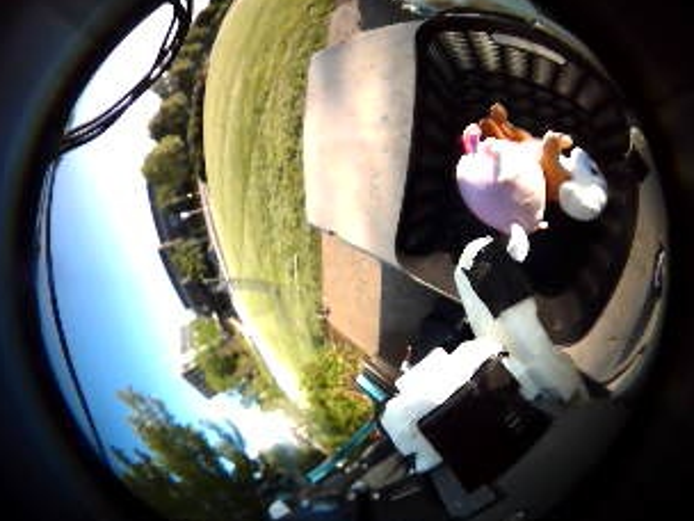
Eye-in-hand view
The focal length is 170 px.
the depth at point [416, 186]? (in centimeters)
20.4
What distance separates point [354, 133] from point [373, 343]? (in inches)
67.3
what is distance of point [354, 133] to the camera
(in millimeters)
351
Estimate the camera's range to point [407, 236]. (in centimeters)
24.8
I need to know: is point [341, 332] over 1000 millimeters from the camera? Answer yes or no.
Yes.
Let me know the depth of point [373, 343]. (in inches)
63.4
